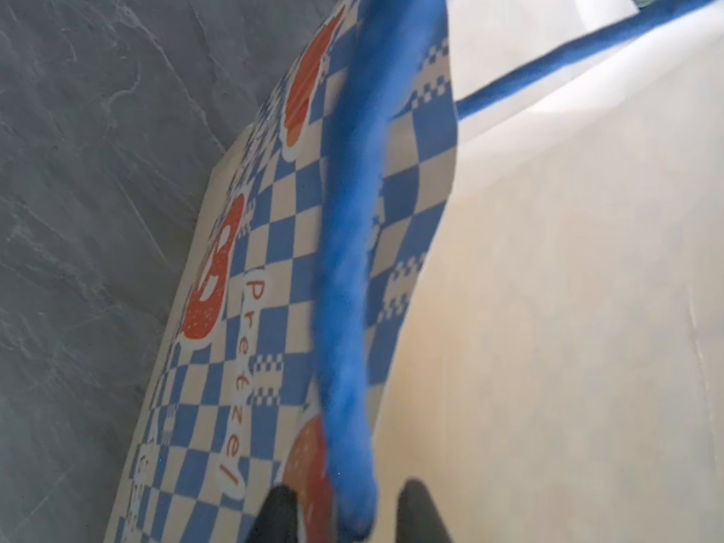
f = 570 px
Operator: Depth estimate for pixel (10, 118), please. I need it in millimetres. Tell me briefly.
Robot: Roughly 323 millimetres.
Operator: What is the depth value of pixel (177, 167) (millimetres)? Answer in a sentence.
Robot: Its depth is about 366 millimetres.
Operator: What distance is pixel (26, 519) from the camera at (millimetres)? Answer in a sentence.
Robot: It's roughly 297 millimetres from the lens.
